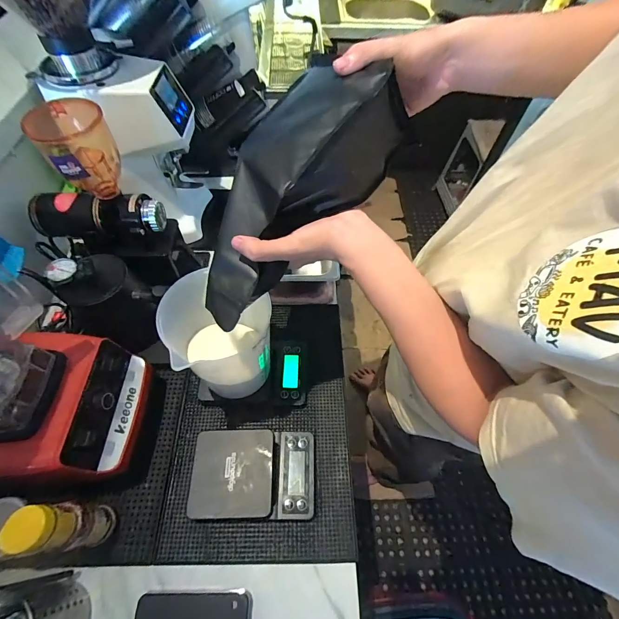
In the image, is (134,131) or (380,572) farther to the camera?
(380,572)

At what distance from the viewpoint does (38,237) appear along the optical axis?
1.968 ft

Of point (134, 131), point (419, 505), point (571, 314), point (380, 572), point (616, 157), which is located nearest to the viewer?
point (571, 314)

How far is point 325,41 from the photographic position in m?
1.429

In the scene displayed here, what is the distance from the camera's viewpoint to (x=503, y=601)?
105.5cm

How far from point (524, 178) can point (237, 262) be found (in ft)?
0.948

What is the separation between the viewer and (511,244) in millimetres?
294

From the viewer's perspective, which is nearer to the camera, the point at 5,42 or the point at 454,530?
the point at 5,42

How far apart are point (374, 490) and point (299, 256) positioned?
1.150m

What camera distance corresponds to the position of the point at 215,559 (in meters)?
0.486

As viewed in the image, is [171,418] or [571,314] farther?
[171,418]

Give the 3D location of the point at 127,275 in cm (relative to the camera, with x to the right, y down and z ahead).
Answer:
(-29.6, -5.5, 54.2)

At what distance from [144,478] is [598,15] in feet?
2.655

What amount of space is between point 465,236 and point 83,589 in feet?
2.221

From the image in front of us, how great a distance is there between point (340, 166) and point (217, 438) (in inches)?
17.74

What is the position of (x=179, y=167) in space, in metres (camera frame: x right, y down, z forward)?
(-0.295, -0.321, 0.756)

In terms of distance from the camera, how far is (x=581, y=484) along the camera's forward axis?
19.9 centimetres

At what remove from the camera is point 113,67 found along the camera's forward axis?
1.859ft

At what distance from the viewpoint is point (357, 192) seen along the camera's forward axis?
1.177 feet

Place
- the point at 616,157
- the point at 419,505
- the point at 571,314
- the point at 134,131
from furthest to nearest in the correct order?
the point at 419,505
the point at 134,131
the point at 616,157
the point at 571,314

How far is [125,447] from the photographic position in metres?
0.485

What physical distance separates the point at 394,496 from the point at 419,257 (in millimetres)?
1105

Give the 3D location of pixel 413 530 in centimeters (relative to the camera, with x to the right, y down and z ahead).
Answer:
(36.4, 77.5, 116.7)
